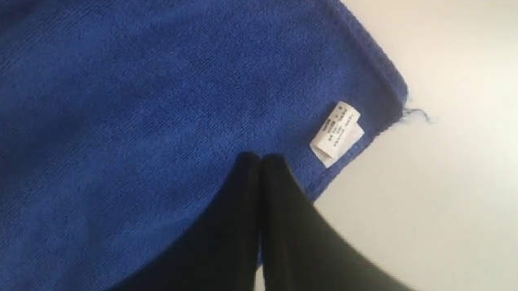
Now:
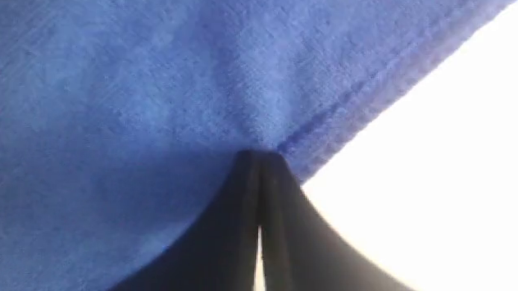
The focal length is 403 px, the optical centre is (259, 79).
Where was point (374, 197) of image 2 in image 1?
out of view
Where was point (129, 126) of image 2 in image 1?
out of view
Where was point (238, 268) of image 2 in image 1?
on the gripper
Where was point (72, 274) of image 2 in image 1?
out of view
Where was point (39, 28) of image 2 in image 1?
out of view
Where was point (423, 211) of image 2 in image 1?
out of view
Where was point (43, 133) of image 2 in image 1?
out of view
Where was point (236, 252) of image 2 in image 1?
on the gripper
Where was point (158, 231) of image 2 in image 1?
out of view
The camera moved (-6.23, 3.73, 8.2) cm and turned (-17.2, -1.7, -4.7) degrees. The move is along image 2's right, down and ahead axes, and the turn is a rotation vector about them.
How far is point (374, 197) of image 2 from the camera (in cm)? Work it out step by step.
Match in image 1: out of view, so can't triangulate
Depth ≈ 13.9 cm
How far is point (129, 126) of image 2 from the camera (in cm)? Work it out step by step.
Match in image 1: out of view, so can't triangulate
Depth ≈ 11.0 cm
